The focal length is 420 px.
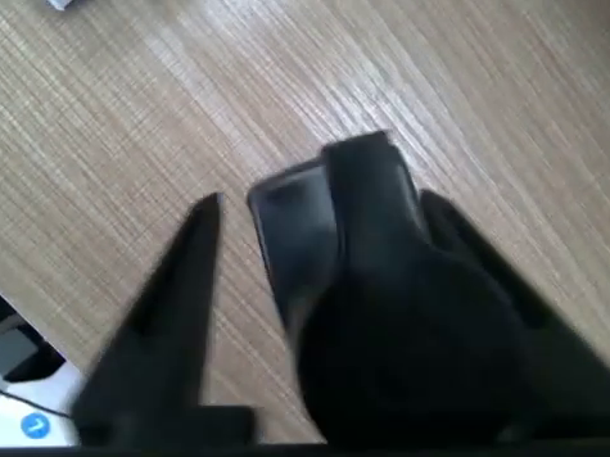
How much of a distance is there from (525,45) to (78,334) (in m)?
0.24

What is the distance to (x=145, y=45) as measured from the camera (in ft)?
0.57

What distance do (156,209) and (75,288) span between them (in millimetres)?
51

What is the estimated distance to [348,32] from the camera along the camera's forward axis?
0.18 meters

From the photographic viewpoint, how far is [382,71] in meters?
0.18

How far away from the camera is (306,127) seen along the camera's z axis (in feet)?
0.60

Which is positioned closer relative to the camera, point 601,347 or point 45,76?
point 45,76

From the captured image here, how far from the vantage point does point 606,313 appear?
203mm

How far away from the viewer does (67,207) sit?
179 millimetres

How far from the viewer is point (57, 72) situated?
17.3cm

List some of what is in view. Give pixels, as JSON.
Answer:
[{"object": "dark bottle", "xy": [305, 241]}]

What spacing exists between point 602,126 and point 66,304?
0.25m

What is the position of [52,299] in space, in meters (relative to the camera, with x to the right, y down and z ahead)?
(-0.113, 0.032, 0.182)

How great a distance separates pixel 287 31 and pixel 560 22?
119 mm

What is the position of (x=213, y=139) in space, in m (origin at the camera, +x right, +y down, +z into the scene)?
(-0.040, -0.039, 0.181)

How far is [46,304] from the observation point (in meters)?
0.18
